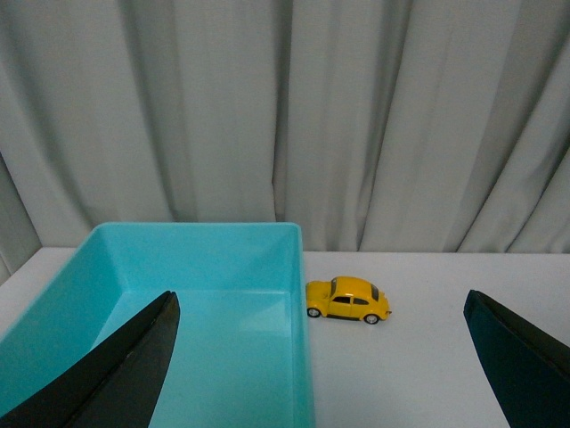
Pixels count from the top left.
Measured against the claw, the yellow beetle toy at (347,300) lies right.
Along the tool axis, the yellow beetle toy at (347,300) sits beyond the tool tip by 23.5 centimeters.
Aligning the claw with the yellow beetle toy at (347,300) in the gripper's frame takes 6.5 centimeters right and 22.1 centimeters down.
